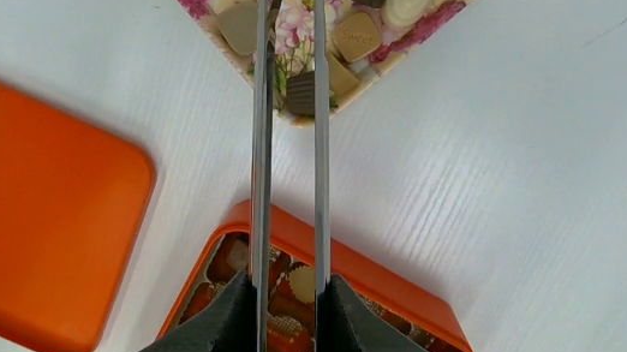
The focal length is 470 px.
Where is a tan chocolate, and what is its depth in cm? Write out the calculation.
Position in the image: (356, 35)
Edges: (337, 49), (375, 24)
Apparent span = √((375 - 337)² + (49 - 24)²) = 45 px
True span ≈ 2.6 cm
Depth = focal length × true span / apparent span = 470 × 2.6 / 45 = 27.2 cm
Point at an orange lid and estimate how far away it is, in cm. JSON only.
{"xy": [29, 197], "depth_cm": 33.4}
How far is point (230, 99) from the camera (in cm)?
30.3
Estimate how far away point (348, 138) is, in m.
0.305
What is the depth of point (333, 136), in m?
0.305
